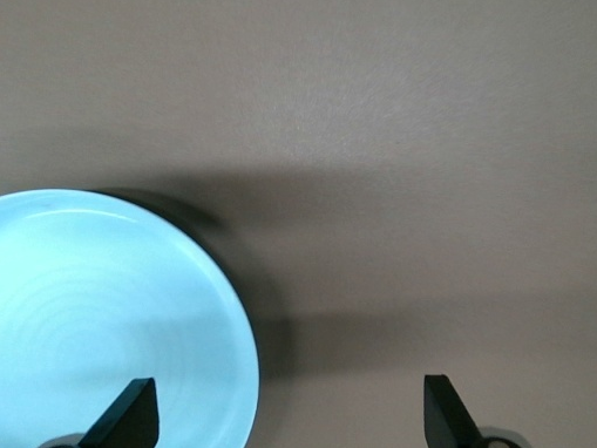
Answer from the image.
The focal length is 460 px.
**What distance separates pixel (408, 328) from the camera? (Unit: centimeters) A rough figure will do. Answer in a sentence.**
The z-distance from the camera to pixel (408, 328) is 23 cm.

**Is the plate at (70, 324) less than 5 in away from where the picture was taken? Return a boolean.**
false

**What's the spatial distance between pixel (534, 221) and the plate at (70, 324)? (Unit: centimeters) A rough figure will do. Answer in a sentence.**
Pixel (534, 221) and the plate at (70, 324) are 24 cm apart.

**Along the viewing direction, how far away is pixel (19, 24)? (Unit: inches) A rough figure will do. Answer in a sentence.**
From where the picture was taken, pixel (19, 24) is about 9 in away.

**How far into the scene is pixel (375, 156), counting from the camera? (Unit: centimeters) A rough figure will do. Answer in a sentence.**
The distance between the lens and pixel (375, 156) is 22 cm.

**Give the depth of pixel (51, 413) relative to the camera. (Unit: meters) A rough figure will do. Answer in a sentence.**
In this image, the depth of pixel (51, 413) is roughly 0.24 m.

